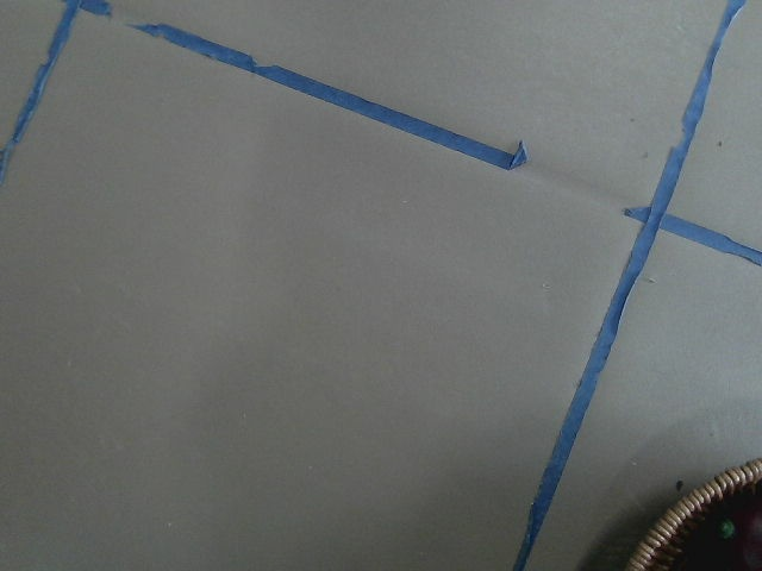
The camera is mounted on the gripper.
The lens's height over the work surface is 13.5 inches.
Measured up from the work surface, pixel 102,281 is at 0.0 inches.
